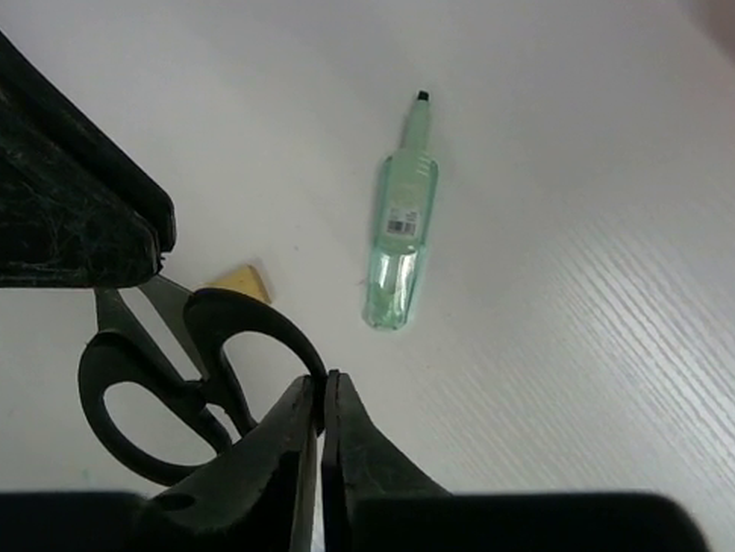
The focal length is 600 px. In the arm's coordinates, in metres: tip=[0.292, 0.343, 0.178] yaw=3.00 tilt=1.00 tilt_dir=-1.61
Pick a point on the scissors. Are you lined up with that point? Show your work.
Scissors: pixel (120, 355)
Where the gripper would land if lowered straight down: (385, 384)
Error right in the picture ≈ -0.047 m
Error up in the picture ≈ 0.008 m
Picture right, in the arm's axes = (cos(yaw), sin(yaw)) = (cos(3.00), sin(3.00)) = (-0.990, 0.141)
Picture up, in the arm's axes = (-sin(yaw), cos(yaw)) = (-0.141, -0.990)
Move = error right × picture right + error up × picture up = -0.047 × (-0.990, 0.141) + 0.008 × (-0.141, -0.990) = (0.045, -0.015) m
Goal = tip + move = (0.292, 0.343) + (0.045, -0.015) = (0.337, 0.328) m
Distance to move = √(0.045² + (-0.015)²) = 0.047 m
Lined up (within 0.02 m)? 0.047 ≥ 0.02, so no
